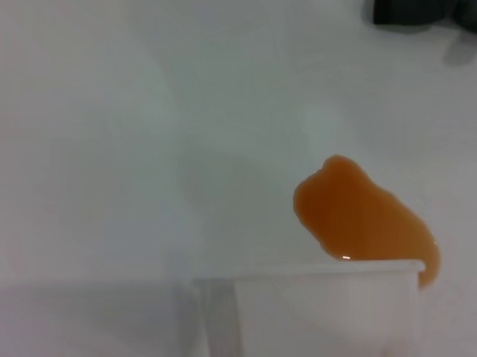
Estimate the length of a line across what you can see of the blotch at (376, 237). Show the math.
Real size: about 7.2 cm
Endpoints: (307, 179), (430, 283)
Size in pixels = sqrt((430 - 307)^2 + (283 - 179)^2) = 161 px
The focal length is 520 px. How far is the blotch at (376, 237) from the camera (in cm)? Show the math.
Distance = focal length * real size / size in pixels = 520 * 7.2 / 161 = 23.3 cm
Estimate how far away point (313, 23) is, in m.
0.293
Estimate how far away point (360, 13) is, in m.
0.298
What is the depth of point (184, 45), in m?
0.282
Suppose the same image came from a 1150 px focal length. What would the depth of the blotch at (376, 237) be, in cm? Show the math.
Distance = focal length * real size / size in pixels = 1150 * 7.2 / 161 = 51.4 cm
